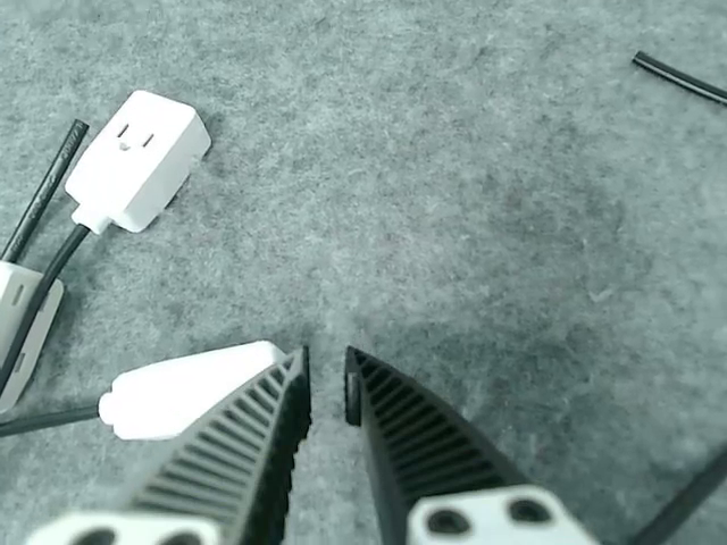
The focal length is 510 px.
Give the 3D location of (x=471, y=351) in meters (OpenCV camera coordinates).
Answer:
(0.037, 0.026, 0.173)

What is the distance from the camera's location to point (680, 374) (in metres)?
0.165

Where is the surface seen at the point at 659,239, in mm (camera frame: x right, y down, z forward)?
(104, -12, 180)

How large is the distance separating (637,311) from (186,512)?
0.154 m

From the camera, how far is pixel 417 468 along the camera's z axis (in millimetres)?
88

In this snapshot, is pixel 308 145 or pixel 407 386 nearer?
pixel 407 386

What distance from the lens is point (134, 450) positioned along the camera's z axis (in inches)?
6.76

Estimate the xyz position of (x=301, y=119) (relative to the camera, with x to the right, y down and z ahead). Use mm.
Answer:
(-24, -63, 209)

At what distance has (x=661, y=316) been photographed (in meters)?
0.171

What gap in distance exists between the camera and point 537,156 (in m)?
0.195

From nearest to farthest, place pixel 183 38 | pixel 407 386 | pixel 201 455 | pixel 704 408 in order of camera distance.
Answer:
pixel 201 455
pixel 407 386
pixel 704 408
pixel 183 38

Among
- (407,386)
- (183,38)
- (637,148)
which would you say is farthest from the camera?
(183,38)

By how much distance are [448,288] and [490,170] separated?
0.050m

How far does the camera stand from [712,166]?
0.187 m

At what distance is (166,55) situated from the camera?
0.227 metres

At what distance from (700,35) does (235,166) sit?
195 mm

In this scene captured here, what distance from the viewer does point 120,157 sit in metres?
0.186

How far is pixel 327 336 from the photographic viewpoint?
0.179 m

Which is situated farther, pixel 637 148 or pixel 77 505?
pixel 637 148

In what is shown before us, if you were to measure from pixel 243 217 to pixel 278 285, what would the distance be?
0.103 ft

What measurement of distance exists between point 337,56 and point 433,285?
109 mm

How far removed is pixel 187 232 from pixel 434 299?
0.317ft

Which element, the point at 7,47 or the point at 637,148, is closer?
the point at 637,148
